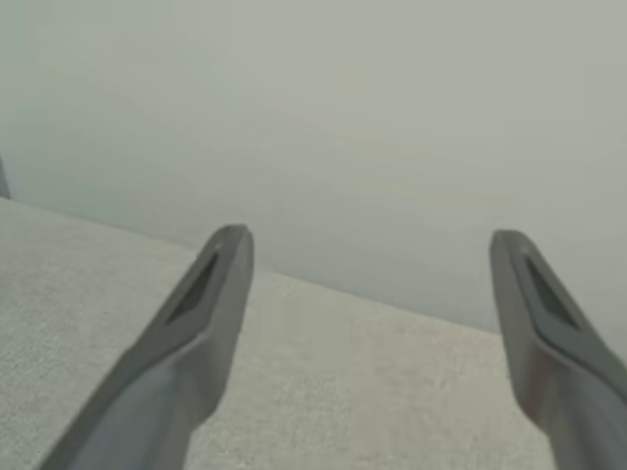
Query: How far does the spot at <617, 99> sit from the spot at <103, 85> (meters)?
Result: It comes to 0.580 m.
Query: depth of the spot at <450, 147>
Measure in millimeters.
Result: Depth: 602 mm.
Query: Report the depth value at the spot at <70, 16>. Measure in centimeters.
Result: Roughly 69.6 cm from the viewpoint.
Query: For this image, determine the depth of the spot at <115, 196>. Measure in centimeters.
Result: 84.0 cm or so.
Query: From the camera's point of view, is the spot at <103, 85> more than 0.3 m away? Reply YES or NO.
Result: YES
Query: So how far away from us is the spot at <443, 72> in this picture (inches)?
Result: That's 22.0 in.
